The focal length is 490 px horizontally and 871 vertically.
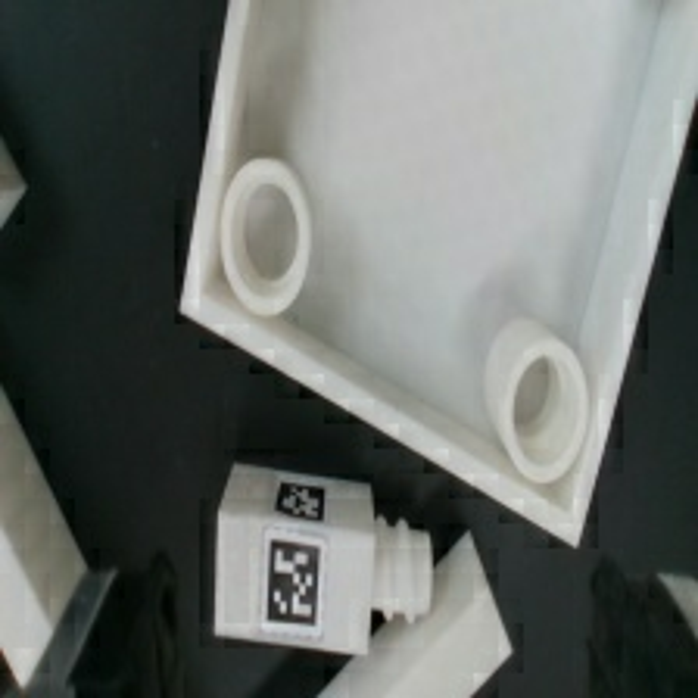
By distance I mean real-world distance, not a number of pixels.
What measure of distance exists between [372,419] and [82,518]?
0.137m

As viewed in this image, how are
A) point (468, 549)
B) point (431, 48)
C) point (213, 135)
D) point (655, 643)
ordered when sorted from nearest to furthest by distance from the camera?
1. point (655, 643)
2. point (213, 135)
3. point (431, 48)
4. point (468, 549)

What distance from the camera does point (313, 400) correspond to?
21.8cm

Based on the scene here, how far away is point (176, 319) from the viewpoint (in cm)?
21.2

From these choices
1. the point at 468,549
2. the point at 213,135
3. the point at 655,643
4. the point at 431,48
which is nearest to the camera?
the point at 655,643

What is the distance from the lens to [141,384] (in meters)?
0.215

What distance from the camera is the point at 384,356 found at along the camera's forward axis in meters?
0.212

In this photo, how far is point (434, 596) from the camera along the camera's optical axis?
0.216m

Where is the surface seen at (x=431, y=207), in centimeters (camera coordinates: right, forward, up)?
(3.2, 20.5, 3.2)

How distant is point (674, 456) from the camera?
226mm

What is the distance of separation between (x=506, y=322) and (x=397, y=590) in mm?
79

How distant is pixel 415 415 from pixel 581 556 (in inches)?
3.88

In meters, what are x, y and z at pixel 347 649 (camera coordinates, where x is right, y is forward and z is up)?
(-0.003, 0.200, -0.070)

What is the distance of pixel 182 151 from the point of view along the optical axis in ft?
0.669

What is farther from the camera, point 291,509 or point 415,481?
point 415,481

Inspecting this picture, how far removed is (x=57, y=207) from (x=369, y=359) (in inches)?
5.30

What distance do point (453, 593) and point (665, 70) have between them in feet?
0.470

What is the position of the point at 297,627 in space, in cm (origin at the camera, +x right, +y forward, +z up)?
(-2.3, 19.9, -6.5)

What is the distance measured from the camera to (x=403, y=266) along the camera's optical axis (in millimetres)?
208

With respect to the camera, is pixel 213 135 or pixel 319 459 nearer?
pixel 213 135

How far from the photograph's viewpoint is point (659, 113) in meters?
0.187

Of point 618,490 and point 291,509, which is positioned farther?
point 618,490

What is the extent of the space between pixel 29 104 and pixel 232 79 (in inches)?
3.66
